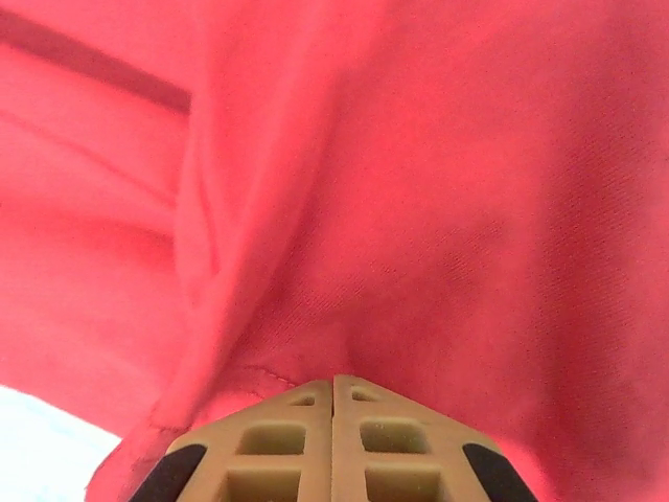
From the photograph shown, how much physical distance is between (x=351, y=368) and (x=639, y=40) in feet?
0.273

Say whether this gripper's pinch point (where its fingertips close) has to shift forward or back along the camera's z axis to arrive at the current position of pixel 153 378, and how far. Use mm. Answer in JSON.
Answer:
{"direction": "forward", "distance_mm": 22}

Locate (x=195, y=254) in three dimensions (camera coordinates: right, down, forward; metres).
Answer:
(-0.032, 0.001, 0.097)

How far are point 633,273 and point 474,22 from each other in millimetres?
56

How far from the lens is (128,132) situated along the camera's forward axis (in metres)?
0.094

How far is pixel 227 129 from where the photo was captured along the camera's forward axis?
0.085m

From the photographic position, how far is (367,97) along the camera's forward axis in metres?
0.079

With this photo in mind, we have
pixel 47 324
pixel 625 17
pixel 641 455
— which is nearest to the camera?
pixel 625 17

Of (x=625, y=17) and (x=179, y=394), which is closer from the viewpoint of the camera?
(x=625, y=17)

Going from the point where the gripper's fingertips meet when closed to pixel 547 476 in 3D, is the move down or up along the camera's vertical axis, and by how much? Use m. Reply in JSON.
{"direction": "down", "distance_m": 0.020}

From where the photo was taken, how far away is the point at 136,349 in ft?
0.374

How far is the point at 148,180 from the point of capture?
0.314 feet

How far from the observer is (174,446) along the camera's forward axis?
0.063 meters

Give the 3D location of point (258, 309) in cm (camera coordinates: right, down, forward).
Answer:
(-1.7, 1.4, 9.5)

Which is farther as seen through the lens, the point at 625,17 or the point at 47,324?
the point at 47,324

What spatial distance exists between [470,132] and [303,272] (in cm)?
4.5

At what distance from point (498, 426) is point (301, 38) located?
0.094 m

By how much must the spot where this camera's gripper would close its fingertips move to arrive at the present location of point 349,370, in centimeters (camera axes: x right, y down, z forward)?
(0.3, -0.5, 0.4)

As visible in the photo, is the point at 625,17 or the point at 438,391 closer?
the point at 625,17

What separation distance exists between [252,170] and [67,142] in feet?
0.160

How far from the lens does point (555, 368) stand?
9.0 centimetres

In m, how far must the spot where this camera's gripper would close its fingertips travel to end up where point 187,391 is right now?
0.038

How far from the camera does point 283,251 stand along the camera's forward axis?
0.090 metres

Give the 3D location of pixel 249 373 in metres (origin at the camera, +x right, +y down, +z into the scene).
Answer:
(-0.021, 0.031, 0.102)

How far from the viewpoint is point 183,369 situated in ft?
0.337

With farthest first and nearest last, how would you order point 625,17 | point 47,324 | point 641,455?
1. point 47,324
2. point 641,455
3. point 625,17

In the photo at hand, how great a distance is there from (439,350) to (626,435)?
43mm
